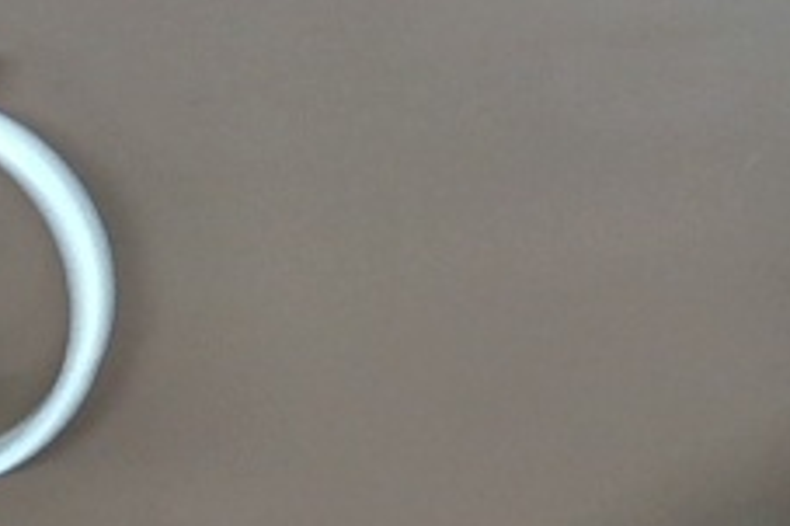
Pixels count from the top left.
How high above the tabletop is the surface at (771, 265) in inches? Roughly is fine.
Around 0 inches.
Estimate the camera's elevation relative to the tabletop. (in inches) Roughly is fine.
Around 21 inches.
